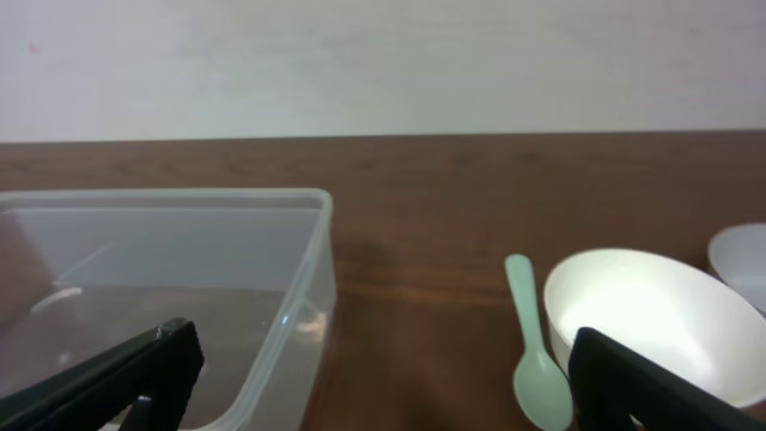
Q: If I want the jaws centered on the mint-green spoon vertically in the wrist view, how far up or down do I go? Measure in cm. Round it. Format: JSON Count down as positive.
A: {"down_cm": 13}
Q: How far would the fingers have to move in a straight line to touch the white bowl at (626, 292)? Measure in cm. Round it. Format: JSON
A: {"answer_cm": 26}
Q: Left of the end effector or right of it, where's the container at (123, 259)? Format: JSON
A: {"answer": "left"}
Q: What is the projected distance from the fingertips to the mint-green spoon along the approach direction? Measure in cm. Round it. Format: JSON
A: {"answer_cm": 10}
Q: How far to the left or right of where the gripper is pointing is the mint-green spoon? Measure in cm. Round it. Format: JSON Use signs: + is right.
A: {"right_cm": 10}
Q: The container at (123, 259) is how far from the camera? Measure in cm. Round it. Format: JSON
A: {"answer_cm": 34}
